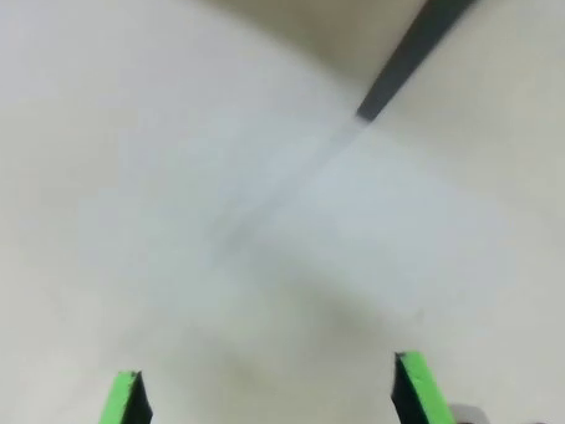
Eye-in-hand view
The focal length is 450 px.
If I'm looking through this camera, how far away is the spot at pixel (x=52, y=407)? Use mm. Approx. 259 mm.
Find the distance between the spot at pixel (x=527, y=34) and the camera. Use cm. Approx. 27.5 cm.
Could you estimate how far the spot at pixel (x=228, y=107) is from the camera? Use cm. Approx. 26.8 cm.
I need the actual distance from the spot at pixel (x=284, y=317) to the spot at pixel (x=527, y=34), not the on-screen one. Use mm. Approx. 263 mm.
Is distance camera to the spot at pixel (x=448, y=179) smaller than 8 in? Nope.
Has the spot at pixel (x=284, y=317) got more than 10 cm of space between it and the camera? Yep.
